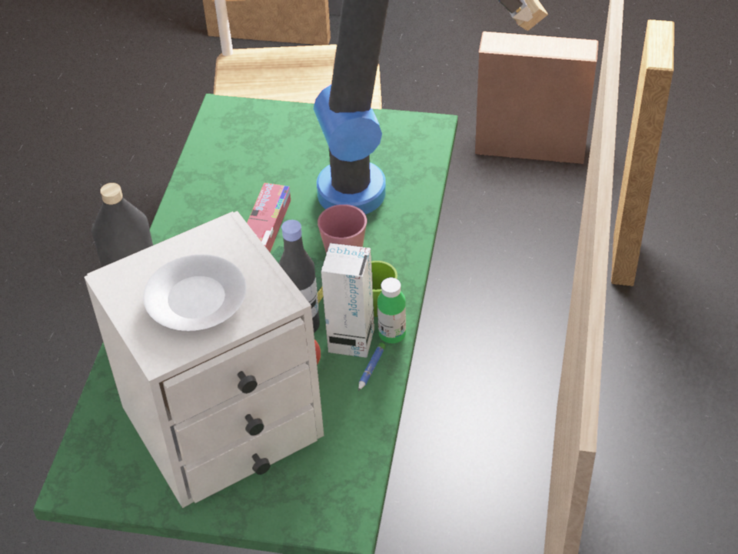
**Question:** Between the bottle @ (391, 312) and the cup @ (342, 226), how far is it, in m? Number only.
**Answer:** 0.25

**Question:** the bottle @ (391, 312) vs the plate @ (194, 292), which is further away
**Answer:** bottle

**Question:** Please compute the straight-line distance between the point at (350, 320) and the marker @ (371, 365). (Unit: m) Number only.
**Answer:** 0.09

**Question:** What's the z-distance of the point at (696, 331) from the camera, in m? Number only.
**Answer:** 3.23

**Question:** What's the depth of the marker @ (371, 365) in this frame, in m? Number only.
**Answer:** 2.00

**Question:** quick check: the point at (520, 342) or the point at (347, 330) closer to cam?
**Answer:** point at (347, 330)

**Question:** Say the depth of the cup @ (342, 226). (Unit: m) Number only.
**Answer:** 2.18

